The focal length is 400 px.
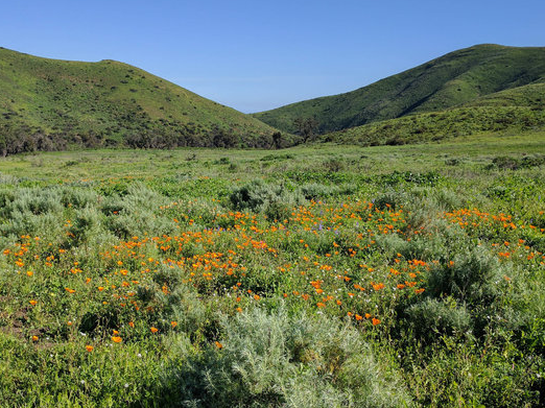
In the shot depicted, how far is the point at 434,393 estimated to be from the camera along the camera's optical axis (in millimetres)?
3253

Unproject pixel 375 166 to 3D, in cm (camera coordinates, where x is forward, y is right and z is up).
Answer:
(2314, 559, 198)

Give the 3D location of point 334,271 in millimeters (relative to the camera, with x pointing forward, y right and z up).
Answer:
(5997, 911, -1033)

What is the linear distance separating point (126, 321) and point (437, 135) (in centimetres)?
6435

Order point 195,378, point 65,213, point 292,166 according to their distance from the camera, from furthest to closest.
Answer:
1. point 292,166
2. point 65,213
3. point 195,378

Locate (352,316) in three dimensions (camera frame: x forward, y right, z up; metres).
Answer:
(4.57, 0.90, -1.31)

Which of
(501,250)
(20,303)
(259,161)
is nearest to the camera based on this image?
(20,303)

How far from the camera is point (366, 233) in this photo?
26.1ft

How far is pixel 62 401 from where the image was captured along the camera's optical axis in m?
2.75

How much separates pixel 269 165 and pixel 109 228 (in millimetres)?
18783

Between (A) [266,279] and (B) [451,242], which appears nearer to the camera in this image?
(A) [266,279]

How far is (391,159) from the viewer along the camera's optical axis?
96.6 ft

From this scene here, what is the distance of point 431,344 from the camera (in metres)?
4.20

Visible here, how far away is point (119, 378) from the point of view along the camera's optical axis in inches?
125

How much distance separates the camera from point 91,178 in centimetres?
2018

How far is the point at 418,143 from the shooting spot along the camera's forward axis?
185 ft

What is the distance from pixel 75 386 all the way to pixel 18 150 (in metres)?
63.9

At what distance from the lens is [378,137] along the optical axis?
235 ft

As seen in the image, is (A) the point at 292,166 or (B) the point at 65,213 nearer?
(B) the point at 65,213

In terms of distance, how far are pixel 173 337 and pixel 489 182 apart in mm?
12637

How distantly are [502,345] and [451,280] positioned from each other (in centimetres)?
121

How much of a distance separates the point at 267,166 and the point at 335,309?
70.7 ft
